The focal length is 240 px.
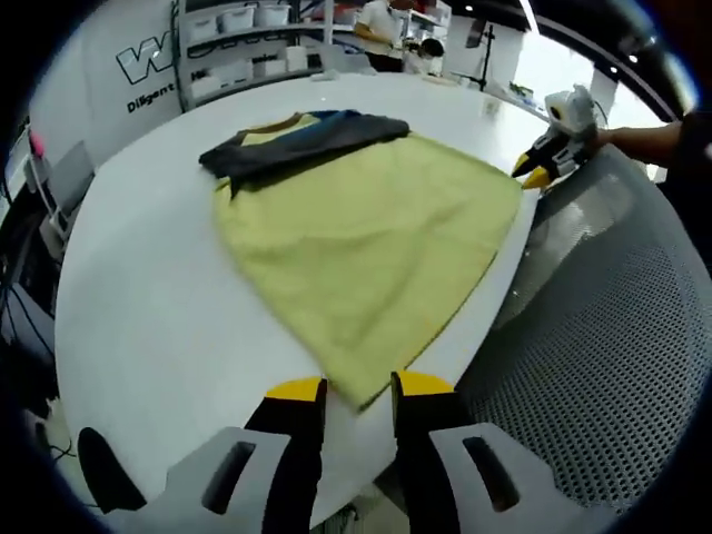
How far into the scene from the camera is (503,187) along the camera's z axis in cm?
27.8

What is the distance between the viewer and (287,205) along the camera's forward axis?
0.712ft

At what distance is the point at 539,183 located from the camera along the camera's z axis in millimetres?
257

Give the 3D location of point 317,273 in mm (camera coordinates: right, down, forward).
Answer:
(-31, 5, 169)

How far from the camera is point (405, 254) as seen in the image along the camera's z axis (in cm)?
18.7

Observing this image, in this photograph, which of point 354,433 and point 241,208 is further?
point 241,208

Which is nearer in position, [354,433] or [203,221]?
[354,433]

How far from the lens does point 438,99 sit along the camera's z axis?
669 millimetres

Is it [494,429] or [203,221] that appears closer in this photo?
[494,429]

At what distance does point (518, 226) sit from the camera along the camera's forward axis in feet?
0.75

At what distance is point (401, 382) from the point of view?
0.312ft

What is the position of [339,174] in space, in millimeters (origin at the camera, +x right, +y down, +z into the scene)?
(-24, -107, 259)

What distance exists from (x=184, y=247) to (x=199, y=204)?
2.77 inches

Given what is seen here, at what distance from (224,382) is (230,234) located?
12.2 cm

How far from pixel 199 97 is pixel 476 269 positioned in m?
2.28

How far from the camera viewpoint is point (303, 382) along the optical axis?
9.8 centimetres

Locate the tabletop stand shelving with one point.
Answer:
(240, 28)

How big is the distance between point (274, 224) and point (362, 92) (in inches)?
26.62

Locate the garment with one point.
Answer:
(367, 249)
